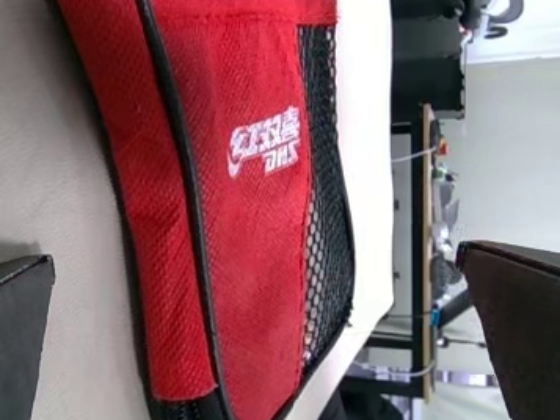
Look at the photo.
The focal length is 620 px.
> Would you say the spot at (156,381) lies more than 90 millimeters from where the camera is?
Yes.
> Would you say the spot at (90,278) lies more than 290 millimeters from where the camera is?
No.
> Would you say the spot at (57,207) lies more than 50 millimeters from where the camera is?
Yes.
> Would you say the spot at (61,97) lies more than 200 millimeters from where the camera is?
No.
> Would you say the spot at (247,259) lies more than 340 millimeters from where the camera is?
No.
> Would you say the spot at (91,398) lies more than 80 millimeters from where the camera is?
Yes.
